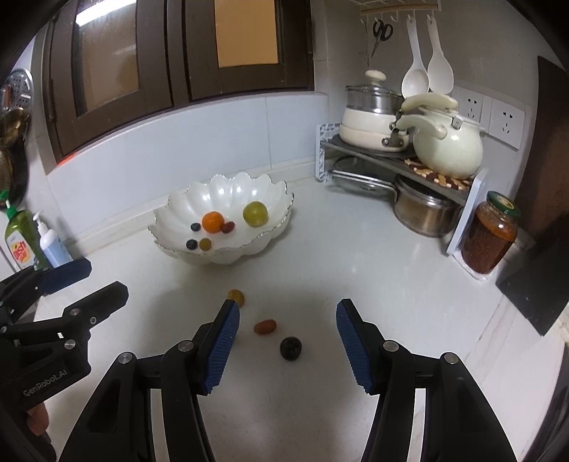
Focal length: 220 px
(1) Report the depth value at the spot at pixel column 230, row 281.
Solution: 33.8 cm
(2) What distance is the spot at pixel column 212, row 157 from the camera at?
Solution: 47.8 cm
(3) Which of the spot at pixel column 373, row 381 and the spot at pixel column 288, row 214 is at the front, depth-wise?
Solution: The spot at pixel column 373, row 381
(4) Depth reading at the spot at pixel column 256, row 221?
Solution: 41.3 cm
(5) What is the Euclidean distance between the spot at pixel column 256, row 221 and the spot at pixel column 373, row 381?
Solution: 37.5 cm
